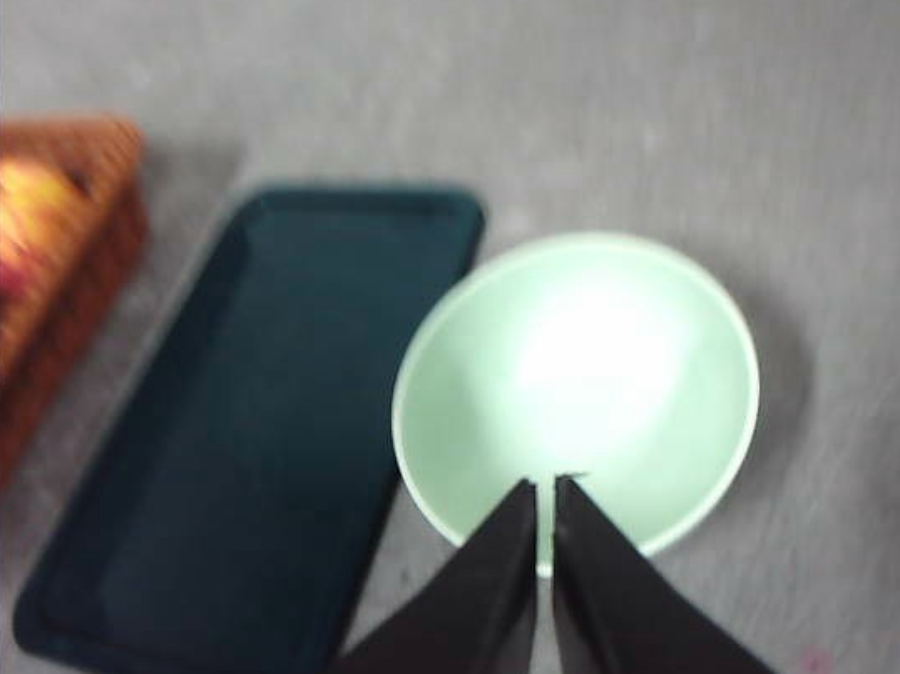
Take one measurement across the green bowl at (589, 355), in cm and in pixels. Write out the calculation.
Real size ≈ 13.5 cm
Opposite edges: (393, 437), (757, 365)
Size in the image = √((757 − 393)² + (437 − 365)²) = 371 px
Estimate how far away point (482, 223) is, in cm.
40.0
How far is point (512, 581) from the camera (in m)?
0.09
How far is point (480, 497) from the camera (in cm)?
30.8
